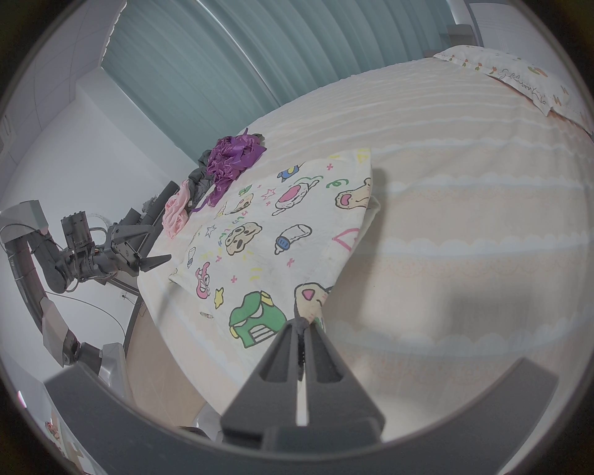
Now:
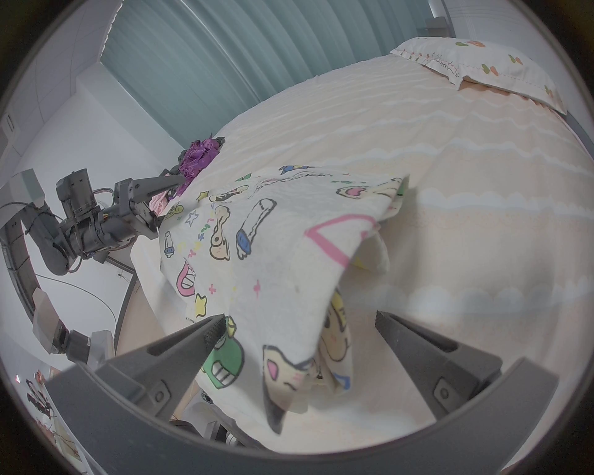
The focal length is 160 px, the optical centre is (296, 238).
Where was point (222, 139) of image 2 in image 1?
[260, 136]
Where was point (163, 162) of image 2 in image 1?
[168, 173]
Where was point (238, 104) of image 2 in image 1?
[255, 109]
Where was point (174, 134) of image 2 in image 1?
[181, 144]
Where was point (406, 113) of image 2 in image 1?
out of view
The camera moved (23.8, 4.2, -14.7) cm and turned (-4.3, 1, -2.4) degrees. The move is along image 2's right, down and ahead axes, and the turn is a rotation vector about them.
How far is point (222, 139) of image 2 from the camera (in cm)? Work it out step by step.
Match in image 1: (260, 136)
Lens distortion: too large to triangulate
Depth by eye ≈ 68.1 cm
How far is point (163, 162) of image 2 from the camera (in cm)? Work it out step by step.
Match in image 1: (168, 173)
Lens distortion: too large to triangulate
Depth by eye ≈ 183.1 cm
